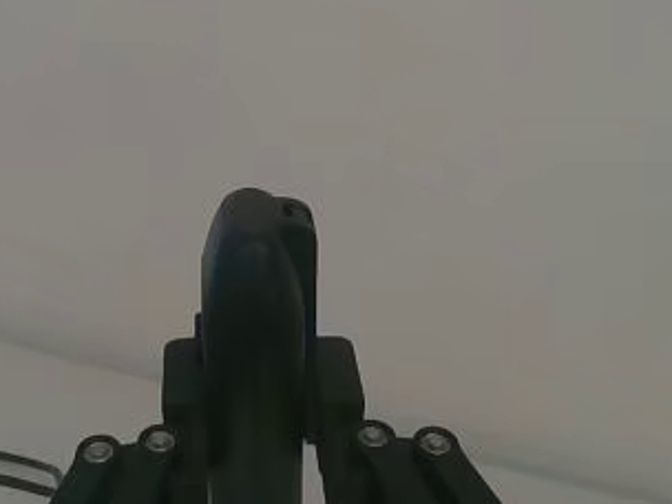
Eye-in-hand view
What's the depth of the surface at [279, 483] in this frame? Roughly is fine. approximately 16 cm
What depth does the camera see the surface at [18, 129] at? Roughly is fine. approximately 61 cm
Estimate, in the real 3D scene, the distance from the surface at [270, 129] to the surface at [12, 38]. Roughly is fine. approximately 20 cm
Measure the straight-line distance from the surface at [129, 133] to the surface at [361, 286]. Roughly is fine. approximately 19 cm
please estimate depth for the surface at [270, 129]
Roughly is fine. approximately 56 cm
